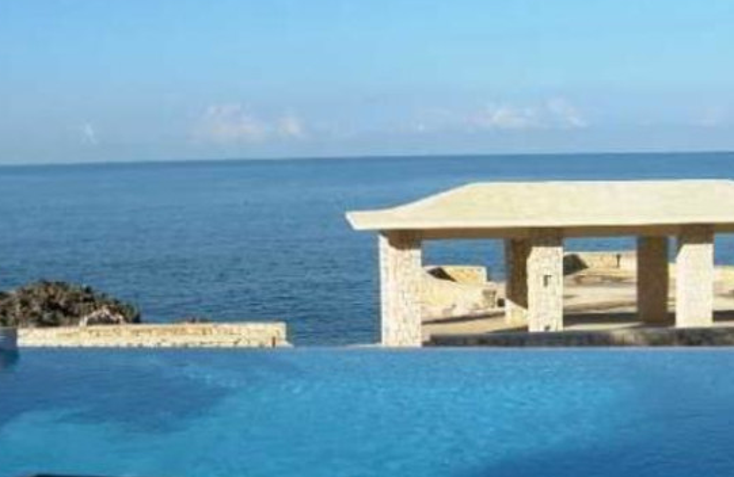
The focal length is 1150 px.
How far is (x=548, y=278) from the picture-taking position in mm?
19322

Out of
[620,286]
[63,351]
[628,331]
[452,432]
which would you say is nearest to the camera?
[452,432]

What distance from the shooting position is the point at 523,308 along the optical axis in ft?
70.8

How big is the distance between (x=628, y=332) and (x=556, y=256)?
1993 millimetres

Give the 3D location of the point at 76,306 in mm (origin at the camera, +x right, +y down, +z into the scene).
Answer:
(-5281, 1245, 20687)

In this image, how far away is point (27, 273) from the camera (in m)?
41.4

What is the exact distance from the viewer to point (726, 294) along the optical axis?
2813cm

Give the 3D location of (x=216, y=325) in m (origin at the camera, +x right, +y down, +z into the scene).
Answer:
(-1.88, 1.09, 14.25)

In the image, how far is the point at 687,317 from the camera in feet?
65.1

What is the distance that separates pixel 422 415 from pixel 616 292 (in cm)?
2106

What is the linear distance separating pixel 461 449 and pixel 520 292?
15.2m

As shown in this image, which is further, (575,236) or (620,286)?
(620,286)

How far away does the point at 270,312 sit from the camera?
31.6m

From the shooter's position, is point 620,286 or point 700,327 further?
point 620,286

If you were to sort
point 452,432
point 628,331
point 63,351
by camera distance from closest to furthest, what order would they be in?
point 452,432 → point 63,351 → point 628,331

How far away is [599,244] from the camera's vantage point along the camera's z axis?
2104 inches

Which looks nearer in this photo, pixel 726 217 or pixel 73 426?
pixel 73 426

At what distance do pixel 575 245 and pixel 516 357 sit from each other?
42498mm

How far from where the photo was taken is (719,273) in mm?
29727

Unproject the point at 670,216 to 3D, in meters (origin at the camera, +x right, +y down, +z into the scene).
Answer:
(5.07, -0.37, 19.27)

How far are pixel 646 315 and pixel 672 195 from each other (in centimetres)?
243

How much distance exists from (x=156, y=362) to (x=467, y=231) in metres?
10.3

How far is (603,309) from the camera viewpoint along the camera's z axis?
80.2 ft
